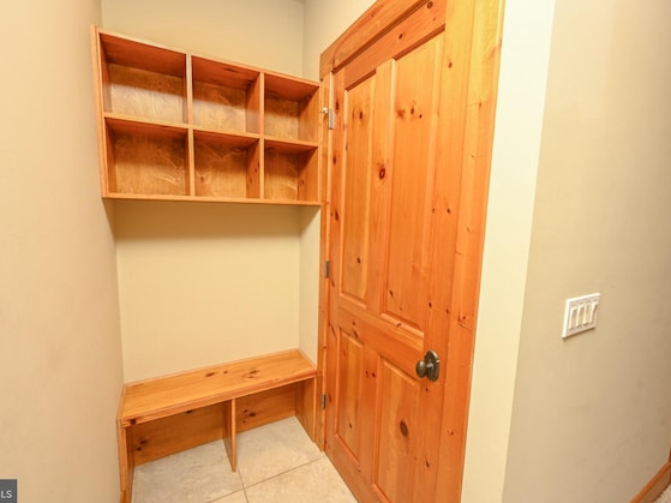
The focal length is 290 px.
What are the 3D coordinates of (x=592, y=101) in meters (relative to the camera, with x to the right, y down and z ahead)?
(0.67, -0.39, 0.81)

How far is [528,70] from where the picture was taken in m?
0.73

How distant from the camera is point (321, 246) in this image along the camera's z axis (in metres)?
1.66

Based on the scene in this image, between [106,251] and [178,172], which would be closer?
[106,251]

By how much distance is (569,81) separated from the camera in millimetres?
744

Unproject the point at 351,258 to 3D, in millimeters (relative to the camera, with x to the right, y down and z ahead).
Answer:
(70, 36, 1453)

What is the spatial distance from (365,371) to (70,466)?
1070 millimetres

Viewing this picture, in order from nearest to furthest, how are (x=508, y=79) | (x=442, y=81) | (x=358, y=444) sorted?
(x=508, y=79)
(x=442, y=81)
(x=358, y=444)

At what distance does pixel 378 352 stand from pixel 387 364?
0.06m

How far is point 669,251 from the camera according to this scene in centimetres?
123

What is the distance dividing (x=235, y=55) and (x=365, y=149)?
996 millimetres

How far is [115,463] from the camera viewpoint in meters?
1.23

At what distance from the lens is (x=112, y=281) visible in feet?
4.34

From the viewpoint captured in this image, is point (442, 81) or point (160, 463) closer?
point (442, 81)

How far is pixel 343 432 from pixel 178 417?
38.5 inches

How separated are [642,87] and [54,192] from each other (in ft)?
5.52

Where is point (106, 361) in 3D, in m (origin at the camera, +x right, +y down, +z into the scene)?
(-0.94, 0.45, 1.14)

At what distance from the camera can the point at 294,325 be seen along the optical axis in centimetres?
202

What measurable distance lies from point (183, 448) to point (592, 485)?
1973 millimetres

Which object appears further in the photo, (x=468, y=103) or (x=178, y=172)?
(x=178, y=172)

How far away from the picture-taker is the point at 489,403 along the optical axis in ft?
2.82

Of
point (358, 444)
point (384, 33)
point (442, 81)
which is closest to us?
point (442, 81)

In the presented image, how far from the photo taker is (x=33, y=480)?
0.55 meters
